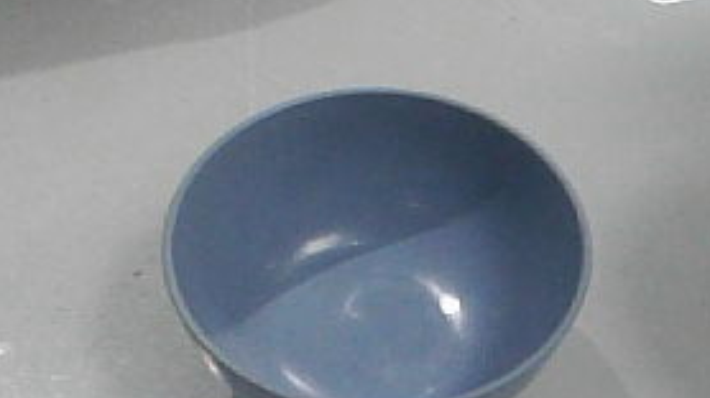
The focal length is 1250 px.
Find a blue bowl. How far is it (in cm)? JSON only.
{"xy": [376, 251], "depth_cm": 45.6}
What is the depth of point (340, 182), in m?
0.449
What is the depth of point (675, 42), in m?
0.531
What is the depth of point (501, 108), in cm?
50.9
